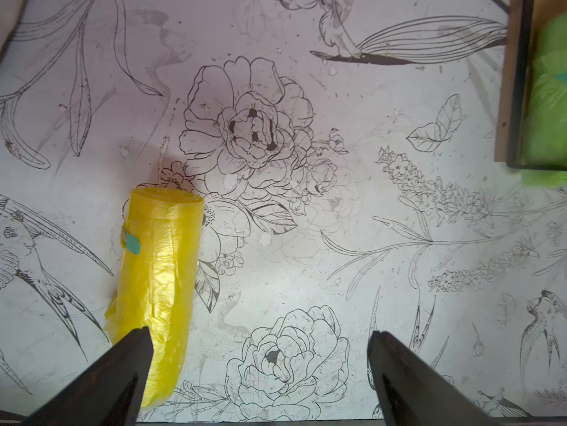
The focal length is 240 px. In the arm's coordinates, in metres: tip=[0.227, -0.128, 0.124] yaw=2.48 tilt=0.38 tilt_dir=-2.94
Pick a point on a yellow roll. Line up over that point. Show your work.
Yellow roll: at (163, 224)
Where the gripper would land: (228, 246)
Offset right in the image ≈ -0.044 m
Offset up in the image ≈ 0.032 m
Image right, in the arm's axes = (cos(yaw), sin(yaw)) = (cos(2.48), sin(2.48)) = (-0.789, 0.614)
Image up, in the arm's axes = (-sin(yaw), cos(yaw)) = (-0.614, -0.789)
Move = offset right × image right + offset up × image up = -0.044 × (-0.789, 0.614) + 0.032 × (-0.614, -0.789) = (0.015, -0.052) m
Goal = tip + move = (0.227, -0.128) + (0.015, -0.052) = (0.242, -0.180) m
Length of the move = √(0.015² + (-0.052)²) = 0.054 m
Lined up to begin with (within 0.02 m)? 0.054 ≥ 0.02, so no
